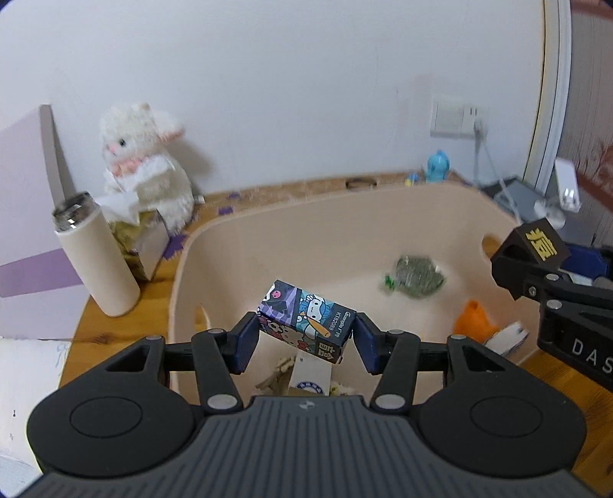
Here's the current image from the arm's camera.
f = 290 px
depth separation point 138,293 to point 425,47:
101 millimetres.
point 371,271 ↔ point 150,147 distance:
360 millimetres.
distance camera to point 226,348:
104 millimetres.
